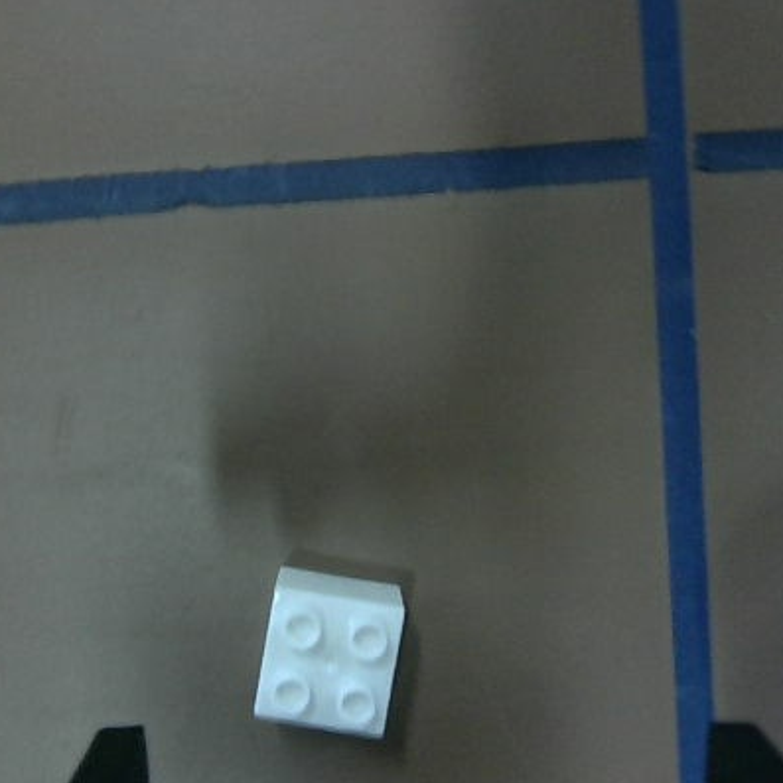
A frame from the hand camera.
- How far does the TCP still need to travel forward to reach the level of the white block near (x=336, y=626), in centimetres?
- Estimated 5.9 cm.
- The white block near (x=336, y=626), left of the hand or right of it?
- Left for the white block near (x=336, y=626).
